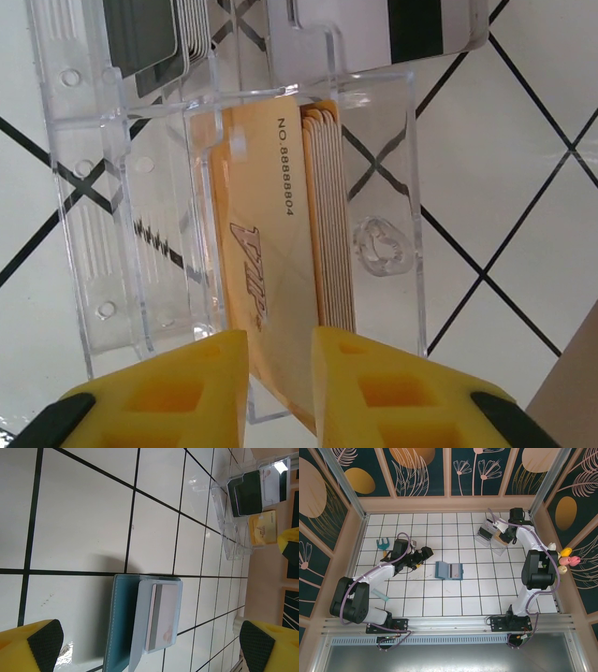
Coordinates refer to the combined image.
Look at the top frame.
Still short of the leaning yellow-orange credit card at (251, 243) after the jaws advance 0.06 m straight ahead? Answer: no
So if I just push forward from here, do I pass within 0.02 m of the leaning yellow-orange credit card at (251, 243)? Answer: yes
